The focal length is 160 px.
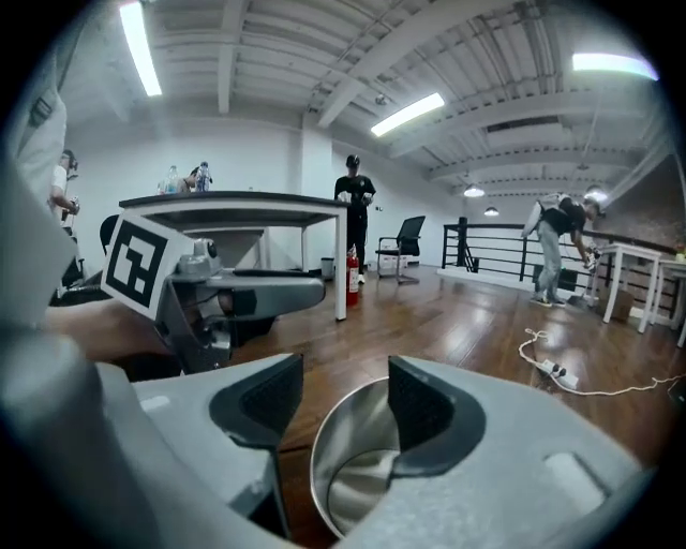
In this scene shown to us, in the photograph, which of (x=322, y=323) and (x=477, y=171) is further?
(x=477, y=171)

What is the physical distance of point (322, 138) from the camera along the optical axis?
223.2 cm

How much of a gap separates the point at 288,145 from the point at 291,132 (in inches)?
10.06

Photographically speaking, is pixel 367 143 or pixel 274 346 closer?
pixel 274 346

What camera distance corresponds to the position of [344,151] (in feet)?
8.86

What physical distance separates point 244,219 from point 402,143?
12.073 feet

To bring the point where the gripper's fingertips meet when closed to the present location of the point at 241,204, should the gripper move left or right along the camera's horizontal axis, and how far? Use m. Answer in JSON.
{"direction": "left", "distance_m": 0.476}

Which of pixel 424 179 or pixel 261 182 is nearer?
pixel 261 182

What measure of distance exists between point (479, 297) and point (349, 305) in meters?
1.42

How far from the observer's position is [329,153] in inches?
93.38

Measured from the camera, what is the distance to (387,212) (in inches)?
139.77

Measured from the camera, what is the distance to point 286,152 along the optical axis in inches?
86.04

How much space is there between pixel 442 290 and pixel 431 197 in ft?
12.68

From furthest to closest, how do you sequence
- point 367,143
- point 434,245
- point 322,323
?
point 434,245, point 367,143, point 322,323

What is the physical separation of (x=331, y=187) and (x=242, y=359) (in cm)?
270.0

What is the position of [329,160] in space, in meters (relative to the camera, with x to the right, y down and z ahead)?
(-0.271, -1.938, 2.399)

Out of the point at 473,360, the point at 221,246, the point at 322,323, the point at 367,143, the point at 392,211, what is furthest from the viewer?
the point at 392,211

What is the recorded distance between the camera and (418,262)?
4.57m

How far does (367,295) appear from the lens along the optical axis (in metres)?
1.60

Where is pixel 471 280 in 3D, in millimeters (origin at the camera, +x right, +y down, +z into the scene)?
(2105, 99, 2311)

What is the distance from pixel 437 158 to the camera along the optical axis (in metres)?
3.40

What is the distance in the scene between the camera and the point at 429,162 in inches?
146.25

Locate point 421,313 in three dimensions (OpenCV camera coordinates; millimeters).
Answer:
(572, 294, 1130)

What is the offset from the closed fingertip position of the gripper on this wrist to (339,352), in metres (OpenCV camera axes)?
(-0.023, 0.312, 0.607)

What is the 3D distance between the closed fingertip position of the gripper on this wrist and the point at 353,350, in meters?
0.70

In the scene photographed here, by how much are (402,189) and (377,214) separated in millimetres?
1114

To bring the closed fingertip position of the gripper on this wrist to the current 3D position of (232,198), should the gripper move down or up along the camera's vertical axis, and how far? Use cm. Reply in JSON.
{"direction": "up", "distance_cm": 39.9}
